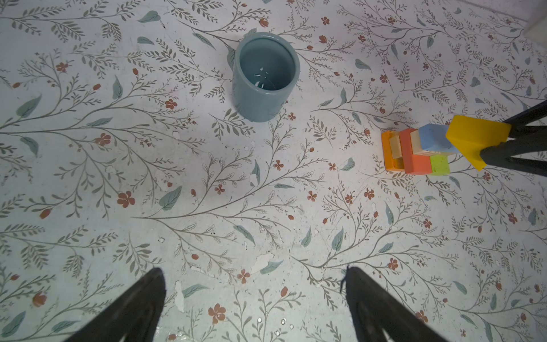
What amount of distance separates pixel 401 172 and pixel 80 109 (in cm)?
46.6

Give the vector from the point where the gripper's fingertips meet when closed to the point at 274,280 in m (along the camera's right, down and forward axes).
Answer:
(0.022, 0.080, 0.146)

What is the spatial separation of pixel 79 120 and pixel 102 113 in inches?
1.06

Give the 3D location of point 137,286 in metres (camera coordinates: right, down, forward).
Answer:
(-0.049, 0.045, 0.079)

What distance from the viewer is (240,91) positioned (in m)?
0.228

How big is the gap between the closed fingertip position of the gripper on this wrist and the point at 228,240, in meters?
0.154

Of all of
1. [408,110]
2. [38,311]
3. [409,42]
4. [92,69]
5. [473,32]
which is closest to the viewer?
[38,311]

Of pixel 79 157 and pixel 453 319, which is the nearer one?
pixel 79 157

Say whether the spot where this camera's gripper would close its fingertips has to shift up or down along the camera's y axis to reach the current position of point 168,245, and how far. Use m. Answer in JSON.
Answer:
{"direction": "down", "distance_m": 0.034}

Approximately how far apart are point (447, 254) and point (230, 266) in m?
0.329

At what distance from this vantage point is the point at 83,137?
0.771 feet

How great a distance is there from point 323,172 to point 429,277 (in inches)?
8.28

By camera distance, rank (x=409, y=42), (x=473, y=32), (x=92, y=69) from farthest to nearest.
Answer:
1. (x=473, y=32)
2. (x=409, y=42)
3. (x=92, y=69)

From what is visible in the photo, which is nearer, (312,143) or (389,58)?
(312,143)

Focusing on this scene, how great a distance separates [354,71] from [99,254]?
442 mm

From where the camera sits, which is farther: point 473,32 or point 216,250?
point 473,32

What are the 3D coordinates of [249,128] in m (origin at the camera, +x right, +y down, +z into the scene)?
(-0.013, -0.055, 0.277)

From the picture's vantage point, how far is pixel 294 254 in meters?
0.252

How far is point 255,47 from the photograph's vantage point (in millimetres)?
234

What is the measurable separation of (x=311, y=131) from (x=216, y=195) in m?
0.167

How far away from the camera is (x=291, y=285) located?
0.243m

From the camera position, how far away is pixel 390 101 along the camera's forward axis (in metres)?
0.336

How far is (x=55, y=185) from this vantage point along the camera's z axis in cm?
21.9

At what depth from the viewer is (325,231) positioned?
266mm

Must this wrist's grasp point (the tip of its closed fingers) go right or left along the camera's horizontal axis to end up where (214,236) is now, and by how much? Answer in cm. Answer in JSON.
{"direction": "left", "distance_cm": 5.2}

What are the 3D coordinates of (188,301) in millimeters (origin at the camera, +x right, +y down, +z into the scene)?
(-78, 141, 219)

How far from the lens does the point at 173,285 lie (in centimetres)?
22.0
